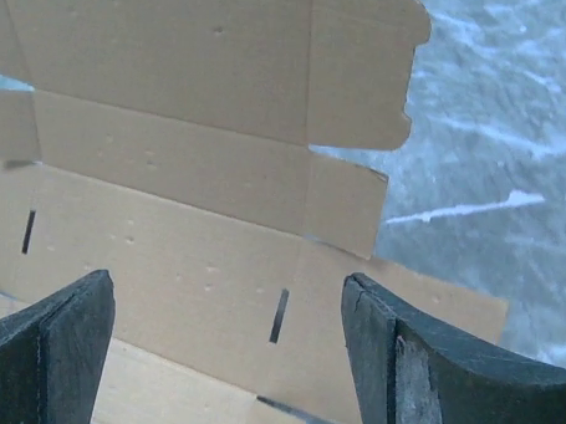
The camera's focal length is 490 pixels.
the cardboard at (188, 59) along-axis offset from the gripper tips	124 mm
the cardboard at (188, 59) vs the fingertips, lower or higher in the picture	higher
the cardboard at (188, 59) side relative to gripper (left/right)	left
